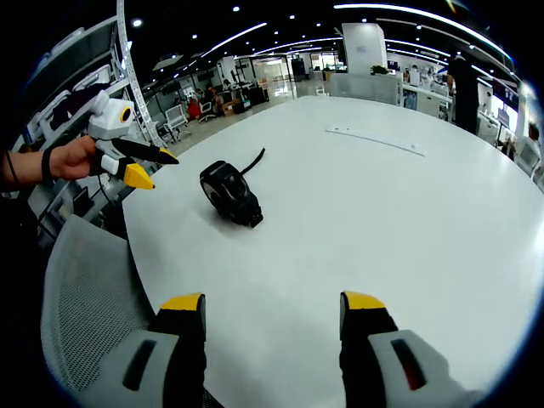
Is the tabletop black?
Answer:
No, the tabletop is white.
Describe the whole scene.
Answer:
A wide-angle view shows a white table with a black tape measure on it and gripper fingers with yellow tips at the bottom edge. On the left, a hand reaches in beside another white, black and yellow gripper. Behind the table is a large office with desks, chairs and bright strip lights on a dark ceiling.
Which is more close to camera, point 414,281 or the tape measure at 229,193?
Answer:
point 414,281
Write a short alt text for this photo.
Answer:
A black tape measure rests on a white table in an office, seen from above a gripper's yellow-tipped fingers.
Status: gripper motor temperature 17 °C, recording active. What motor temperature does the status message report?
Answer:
17 °C
